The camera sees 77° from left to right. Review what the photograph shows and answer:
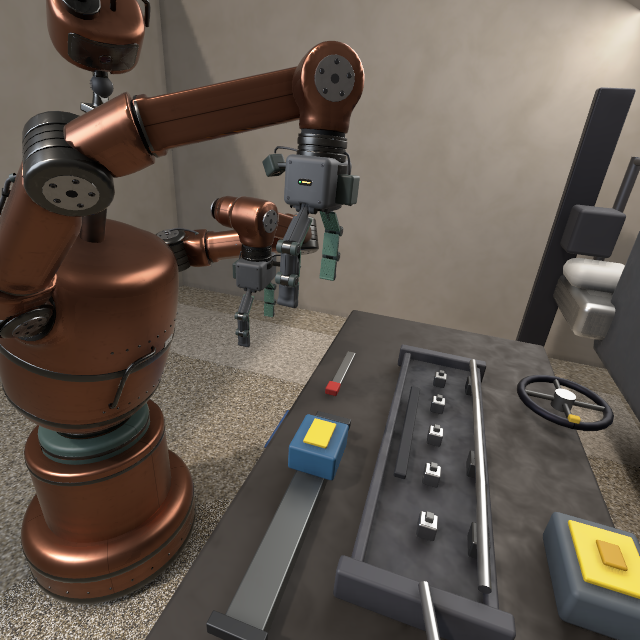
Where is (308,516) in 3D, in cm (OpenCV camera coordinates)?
(-1.7, 28.8, 58.8)

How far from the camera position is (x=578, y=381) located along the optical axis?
8.392ft

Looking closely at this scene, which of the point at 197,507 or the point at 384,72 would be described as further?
the point at 384,72

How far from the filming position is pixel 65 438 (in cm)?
111.4

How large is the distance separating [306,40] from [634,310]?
2348mm

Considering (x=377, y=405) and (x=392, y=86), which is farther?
(x=392, y=86)

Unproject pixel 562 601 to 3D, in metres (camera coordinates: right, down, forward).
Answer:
(0.308, 0.358, 0.509)

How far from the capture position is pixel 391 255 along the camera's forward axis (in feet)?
9.43

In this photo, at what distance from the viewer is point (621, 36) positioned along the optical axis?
6.747 feet

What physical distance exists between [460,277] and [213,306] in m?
1.88

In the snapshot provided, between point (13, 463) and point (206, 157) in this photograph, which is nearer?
point (13, 463)

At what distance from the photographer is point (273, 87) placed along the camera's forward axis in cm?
51.2

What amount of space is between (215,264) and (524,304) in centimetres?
238.1

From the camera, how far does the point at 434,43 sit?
230.7cm

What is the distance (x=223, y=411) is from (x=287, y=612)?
1624 millimetres

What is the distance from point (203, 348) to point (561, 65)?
2624 millimetres

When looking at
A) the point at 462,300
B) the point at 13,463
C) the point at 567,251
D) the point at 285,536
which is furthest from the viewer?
the point at 462,300

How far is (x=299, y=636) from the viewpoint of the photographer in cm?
47.7

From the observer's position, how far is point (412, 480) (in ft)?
2.18

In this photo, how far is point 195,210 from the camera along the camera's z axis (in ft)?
10.55

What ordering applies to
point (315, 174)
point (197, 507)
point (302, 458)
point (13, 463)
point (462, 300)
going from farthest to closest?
1. point (462, 300)
2. point (13, 463)
3. point (197, 507)
4. point (302, 458)
5. point (315, 174)

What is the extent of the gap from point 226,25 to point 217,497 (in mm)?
2816

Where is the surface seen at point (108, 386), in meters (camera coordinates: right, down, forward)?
(-0.502, 0.158, 0.951)
